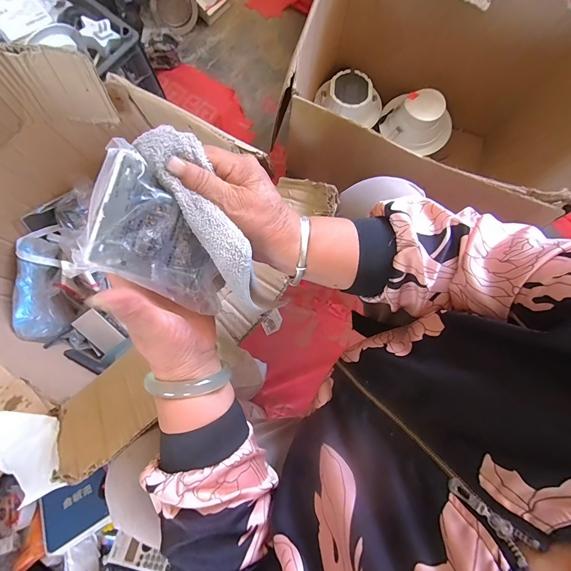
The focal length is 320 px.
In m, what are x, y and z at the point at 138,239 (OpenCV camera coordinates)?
(-0.102, -0.032, 0.222)

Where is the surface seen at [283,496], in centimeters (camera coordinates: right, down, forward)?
(-0.2, 19.2, 29.0)

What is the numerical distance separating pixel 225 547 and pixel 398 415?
176 mm

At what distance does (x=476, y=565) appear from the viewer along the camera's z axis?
0.501ft

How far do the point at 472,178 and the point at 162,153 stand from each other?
18.30 inches

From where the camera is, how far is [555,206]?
482 mm

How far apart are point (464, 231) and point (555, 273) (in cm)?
7.8

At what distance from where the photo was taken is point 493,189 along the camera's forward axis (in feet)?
1.61

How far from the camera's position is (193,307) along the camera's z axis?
265mm

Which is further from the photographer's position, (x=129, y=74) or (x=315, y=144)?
(x=129, y=74)

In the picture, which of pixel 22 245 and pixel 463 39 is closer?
pixel 22 245

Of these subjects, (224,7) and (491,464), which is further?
(224,7)

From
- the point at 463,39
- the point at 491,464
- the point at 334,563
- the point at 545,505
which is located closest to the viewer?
the point at 545,505

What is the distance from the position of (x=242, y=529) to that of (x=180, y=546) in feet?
0.16

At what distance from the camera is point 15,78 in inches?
17.52

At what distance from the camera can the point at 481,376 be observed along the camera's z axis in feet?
0.69

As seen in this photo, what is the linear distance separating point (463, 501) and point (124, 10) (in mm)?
1243

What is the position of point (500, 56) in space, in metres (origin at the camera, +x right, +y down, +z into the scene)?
(0.526, -0.560, 0.776)

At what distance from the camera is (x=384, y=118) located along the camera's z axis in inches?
34.53

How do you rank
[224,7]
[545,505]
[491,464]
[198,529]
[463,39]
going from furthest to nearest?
1. [224,7]
2. [463,39]
3. [198,529]
4. [491,464]
5. [545,505]

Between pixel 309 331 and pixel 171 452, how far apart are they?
56.8cm

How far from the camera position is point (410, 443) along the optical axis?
233mm

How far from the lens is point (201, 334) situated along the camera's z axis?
28.0cm
